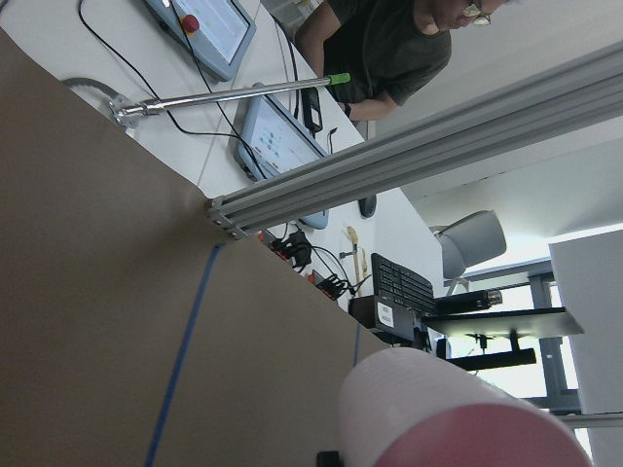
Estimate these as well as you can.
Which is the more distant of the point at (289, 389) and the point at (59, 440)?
the point at (289, 389)
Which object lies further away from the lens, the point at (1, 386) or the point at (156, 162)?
the point at (156, 162)
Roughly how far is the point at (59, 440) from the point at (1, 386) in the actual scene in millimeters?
about 76 mm
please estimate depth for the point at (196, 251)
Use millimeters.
about 609 mm
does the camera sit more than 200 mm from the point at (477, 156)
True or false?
true
